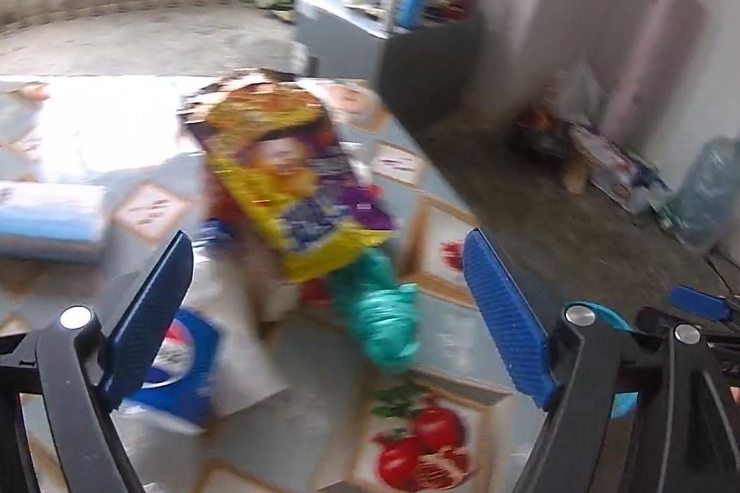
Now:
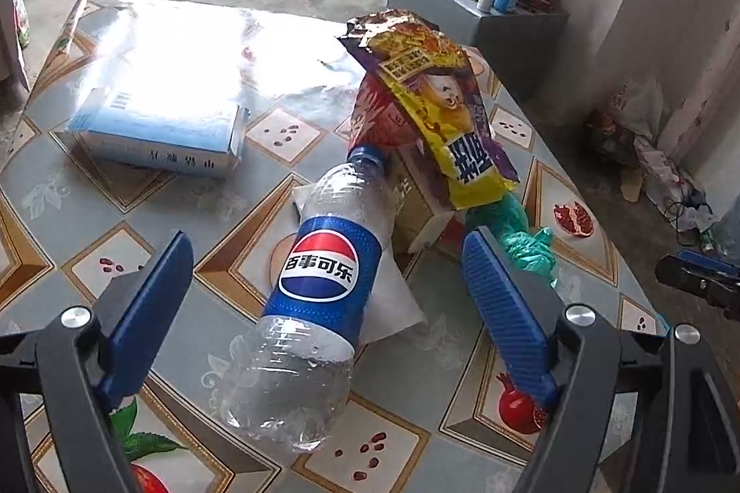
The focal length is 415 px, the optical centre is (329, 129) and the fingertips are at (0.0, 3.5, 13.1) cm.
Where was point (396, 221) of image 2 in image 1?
[251, 292]
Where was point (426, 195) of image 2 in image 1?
[269, 267]
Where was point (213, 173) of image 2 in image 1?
[83, 260]
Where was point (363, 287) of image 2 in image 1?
[200, 368]
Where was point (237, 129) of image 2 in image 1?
[101, 215]
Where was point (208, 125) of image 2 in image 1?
[75, 215]
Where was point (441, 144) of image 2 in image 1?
[268, 218]
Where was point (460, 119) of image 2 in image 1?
[298, 185]
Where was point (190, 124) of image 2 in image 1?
[60, 215]
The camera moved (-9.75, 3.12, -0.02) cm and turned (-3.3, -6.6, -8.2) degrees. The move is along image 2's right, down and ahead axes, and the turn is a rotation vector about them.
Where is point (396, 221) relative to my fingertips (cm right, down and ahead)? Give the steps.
In image 1: (251, 292)
Lens distortion: too large to triangulate
Estimated depth ≈ 32.8 cm
Right of the camera ≈ 5.5 cm
Down from the camera ≈ 7.5 cm
Offset = (right, down, depth) − fingertips = (5.5, 7.5, 32.8) − (0.0, 3.5, 13.1) = (5.5, 4.0, 19.7) cm
Between the fingers? no
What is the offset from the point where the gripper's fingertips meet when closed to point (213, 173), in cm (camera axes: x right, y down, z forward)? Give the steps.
In image 1: (83, 260)
Lens distortion: too large to triangulate
Estimated depth ≈ 34.6 cm
Right of the camera ≈ -10.0 cm
Down from the camera ≈ 3.8 cm
Offset = (right, down, depth) − fingertips = (-10.0, 3.8, 34.6) − (0.0, 3.5, 13.1) = (-10.0, 0.3, 21.5) cm
Between the fingers? no
